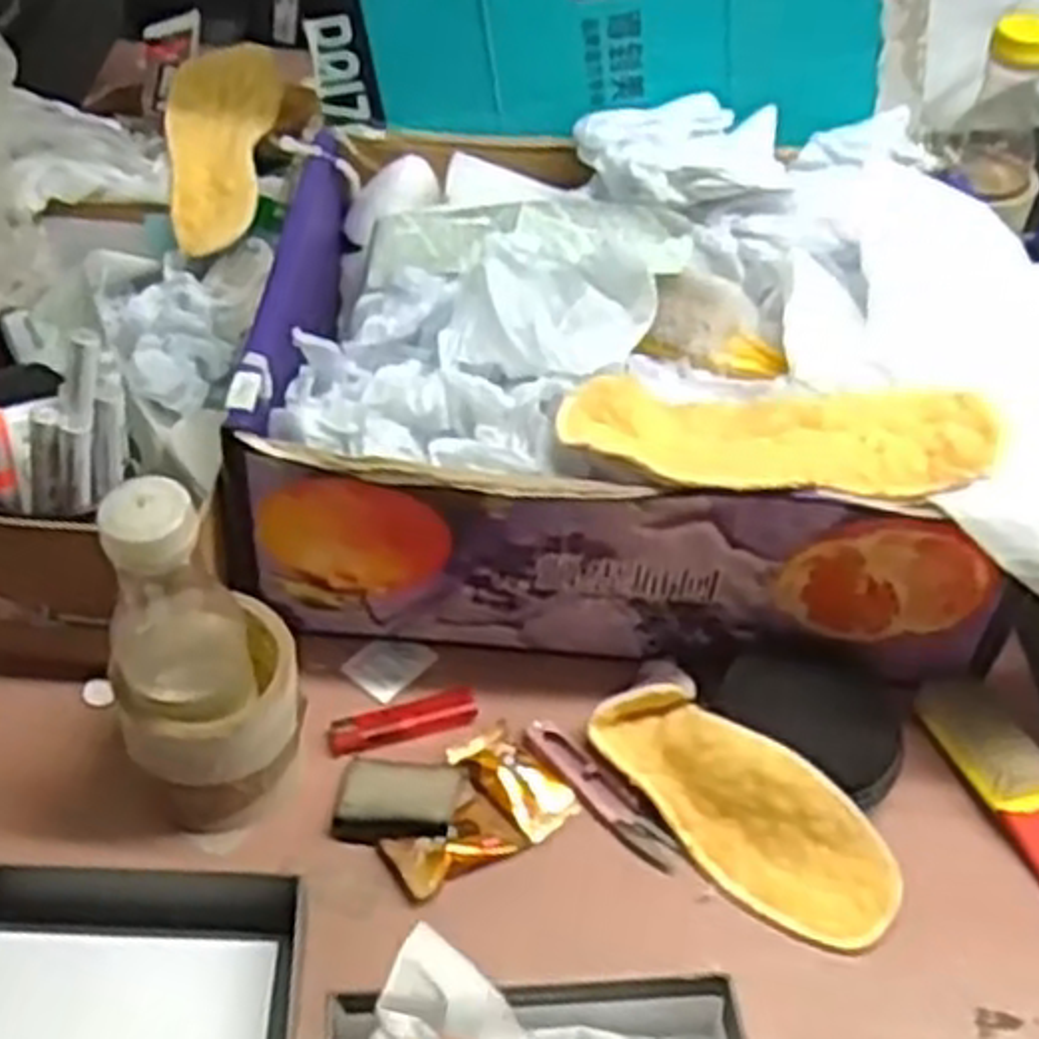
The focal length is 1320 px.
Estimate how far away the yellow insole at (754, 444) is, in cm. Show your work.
Edge pixels: (556, 427), (1002, 447)
True span ≈ 21.2 cm
Span in pixels = √((1002 - 556)² + (447 - 427)²) = 446 px
Distance from the camera = focal length · true span / span in pixels = 1320 · 21.2 / 446 = 62.7 cm
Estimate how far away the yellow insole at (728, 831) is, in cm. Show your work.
Edge pixels: (616, 694), (886, 933)
True span ≈ 17.6 cm
Span in pixels = √((886 - 616)² + (933 - 694)²) = 361 px
Distance from the camera = focal length · true span / span in pixels = 1320 · 17.6 / 361 = 64.4 cm
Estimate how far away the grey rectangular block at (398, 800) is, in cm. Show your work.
Edge pixels: (335, 798), (458, 808)
True span ≈ 6.1 cm
Span in pixels = √((458 - 335)² + (808 - 798)²) = 123 px
Distance from the camera = focal length · true span / span in pixels = 1320 · 6.1 / 123 = 65.5 cm
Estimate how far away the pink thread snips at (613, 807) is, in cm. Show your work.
Edge pixels: (531, 723), (679, 870)
True span ≈ 10.5 cm
Span in pixels = √((679 - 531)² + (870 - 723)²) = 209 px
Distance from the camera = focal length · true span / span in pixels = 1320 · 10.5 / 209 = 66.3 cm
